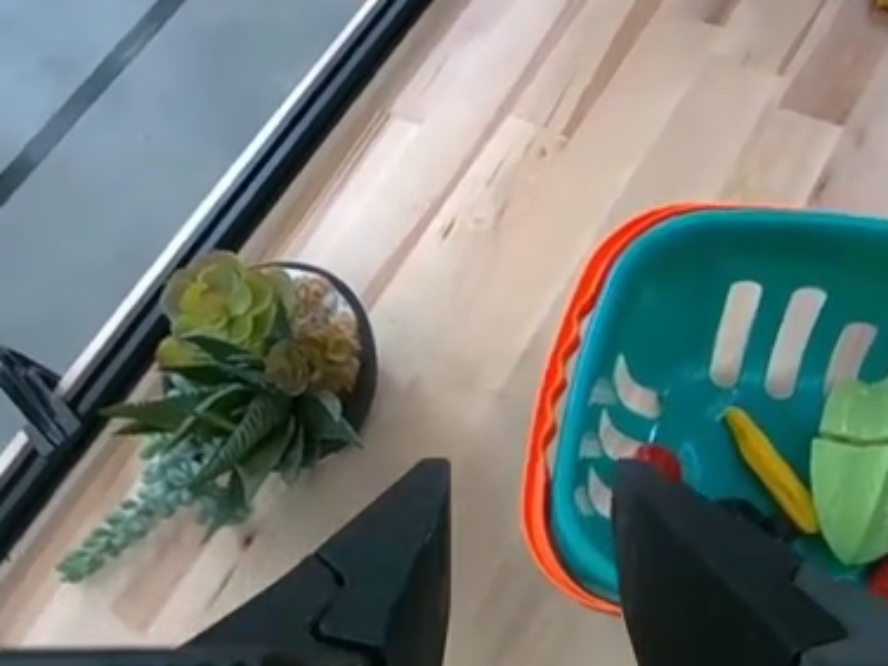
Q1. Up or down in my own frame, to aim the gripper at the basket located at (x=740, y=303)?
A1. The gripper should go down.

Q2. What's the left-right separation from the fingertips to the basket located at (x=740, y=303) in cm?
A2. From here, 11.2 cm right.

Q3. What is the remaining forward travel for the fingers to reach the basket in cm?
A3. I'd say 24.6 cm.

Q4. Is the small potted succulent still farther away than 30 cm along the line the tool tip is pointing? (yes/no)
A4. no

